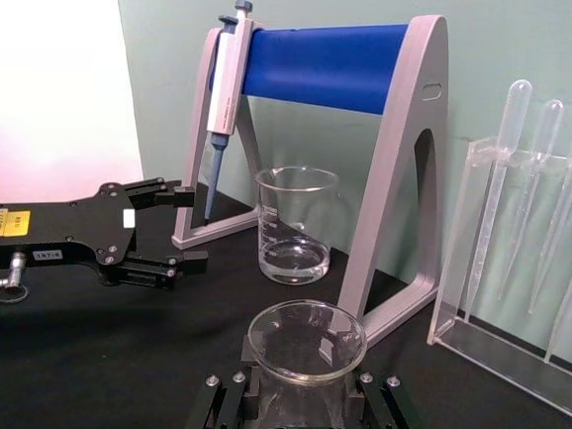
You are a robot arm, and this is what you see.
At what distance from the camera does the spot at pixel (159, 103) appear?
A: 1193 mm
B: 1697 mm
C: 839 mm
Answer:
C
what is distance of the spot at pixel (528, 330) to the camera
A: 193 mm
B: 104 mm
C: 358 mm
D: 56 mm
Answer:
C
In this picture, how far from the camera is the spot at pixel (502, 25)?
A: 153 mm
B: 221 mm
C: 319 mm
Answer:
C
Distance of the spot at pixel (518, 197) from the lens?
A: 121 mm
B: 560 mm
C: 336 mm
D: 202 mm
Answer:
C
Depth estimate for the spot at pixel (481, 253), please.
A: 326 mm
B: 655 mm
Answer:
A
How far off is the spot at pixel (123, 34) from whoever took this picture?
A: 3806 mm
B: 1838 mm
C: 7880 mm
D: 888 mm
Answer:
D
